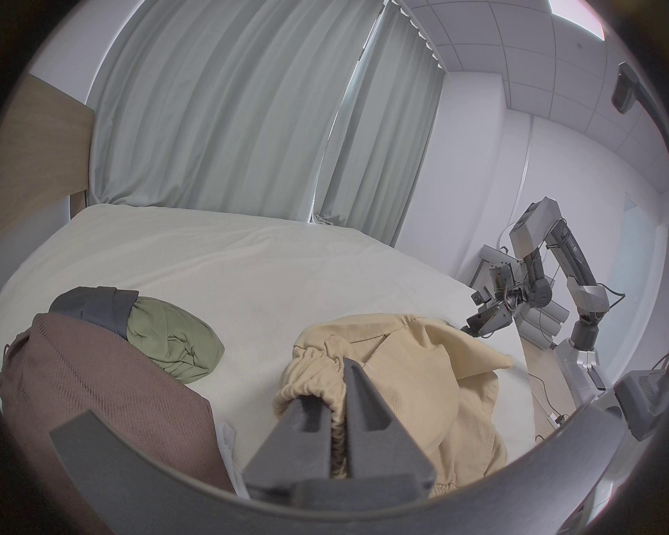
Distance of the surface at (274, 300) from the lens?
About 34.6 centimeters

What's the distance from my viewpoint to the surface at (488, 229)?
About 166.6 centimeters

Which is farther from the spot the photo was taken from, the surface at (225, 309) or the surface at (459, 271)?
The surface at (459, 271)

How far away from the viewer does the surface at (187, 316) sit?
About 19.9 centimeters

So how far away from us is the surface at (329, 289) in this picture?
About 45.7 centimeters

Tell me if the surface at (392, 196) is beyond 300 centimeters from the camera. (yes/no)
No

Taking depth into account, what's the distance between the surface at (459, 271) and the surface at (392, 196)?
About 118.6 centimeters

